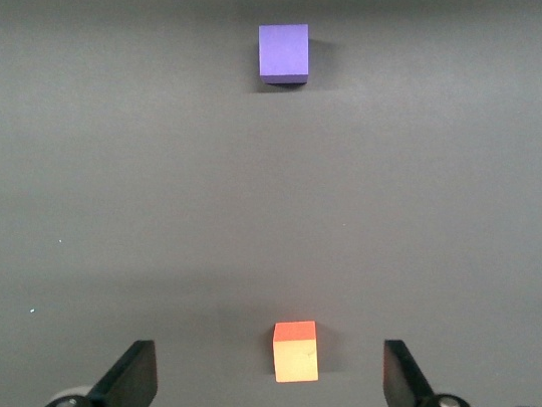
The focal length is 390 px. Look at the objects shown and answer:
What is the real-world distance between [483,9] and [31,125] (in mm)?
653

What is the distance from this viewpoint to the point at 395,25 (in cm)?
52.4

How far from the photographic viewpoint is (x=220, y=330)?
0.59 m

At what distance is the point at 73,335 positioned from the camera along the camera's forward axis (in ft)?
2.02

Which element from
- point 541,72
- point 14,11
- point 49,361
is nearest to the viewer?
point 541,72

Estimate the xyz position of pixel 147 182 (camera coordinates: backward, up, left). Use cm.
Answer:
(-57.7, 3.0, 18.1)

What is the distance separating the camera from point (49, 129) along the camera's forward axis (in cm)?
57.9

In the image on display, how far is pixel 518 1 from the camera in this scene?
0.51 m

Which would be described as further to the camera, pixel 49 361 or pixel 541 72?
pixel 49 361

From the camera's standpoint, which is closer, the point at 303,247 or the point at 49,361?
the point at 303,247

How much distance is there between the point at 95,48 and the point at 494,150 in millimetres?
577

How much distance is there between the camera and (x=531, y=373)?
1.854ft

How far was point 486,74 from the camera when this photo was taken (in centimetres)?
52.2

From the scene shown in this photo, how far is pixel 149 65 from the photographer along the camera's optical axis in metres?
0.56

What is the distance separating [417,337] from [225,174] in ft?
1.24

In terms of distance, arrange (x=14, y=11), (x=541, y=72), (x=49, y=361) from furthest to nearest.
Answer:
(x=49, y=361)
(x=14, y=11)
(x=541, y=72)

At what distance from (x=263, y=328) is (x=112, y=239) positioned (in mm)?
264

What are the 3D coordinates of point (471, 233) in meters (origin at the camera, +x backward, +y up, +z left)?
(-0.548, -0.044, -0.290)

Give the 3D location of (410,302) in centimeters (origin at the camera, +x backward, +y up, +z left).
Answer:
(-56.7, -14.9, -20.8)

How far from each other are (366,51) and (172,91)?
0.906 ft

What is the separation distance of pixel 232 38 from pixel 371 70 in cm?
19.7

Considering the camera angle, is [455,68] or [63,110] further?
[63,110]

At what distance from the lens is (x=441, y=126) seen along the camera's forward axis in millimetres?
534
